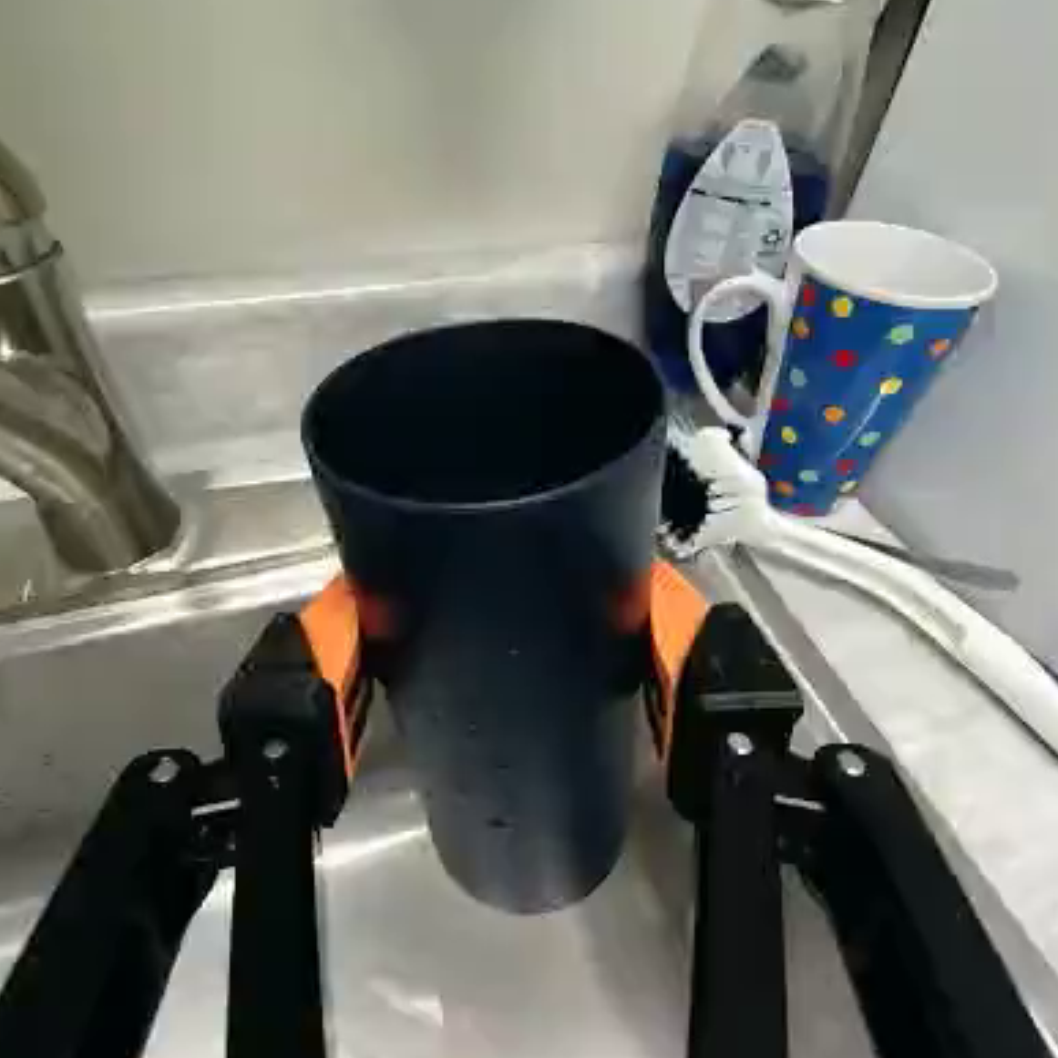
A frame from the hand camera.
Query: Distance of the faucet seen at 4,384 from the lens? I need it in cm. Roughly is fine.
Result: 22 cm
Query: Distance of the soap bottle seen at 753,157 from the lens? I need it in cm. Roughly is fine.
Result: 32 cm
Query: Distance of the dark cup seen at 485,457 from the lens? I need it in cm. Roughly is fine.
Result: 19 cm
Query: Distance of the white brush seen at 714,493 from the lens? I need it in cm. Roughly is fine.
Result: 32 cm
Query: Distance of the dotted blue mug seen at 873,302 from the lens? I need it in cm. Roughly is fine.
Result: 28 cm
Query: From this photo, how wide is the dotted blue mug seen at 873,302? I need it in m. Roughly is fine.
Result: 0.10 m
